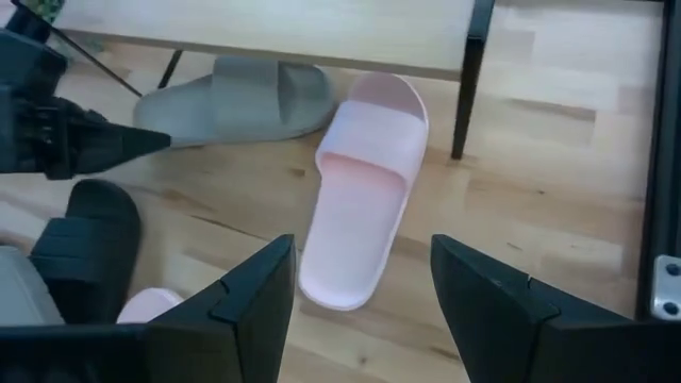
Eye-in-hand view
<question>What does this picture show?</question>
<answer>Pink, grey and dark slide sandals are scattered on a light wooden floor beside a low table or bench, with black gripper parts at the edges of the view.</answer>
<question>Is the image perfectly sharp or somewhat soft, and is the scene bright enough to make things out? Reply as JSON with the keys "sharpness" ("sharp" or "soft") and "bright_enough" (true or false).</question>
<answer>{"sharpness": "soft", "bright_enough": true}</answer>
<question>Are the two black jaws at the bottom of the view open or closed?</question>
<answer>Open</answer>
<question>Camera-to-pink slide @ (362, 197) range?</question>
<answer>approx. 344 millimeters</answer>
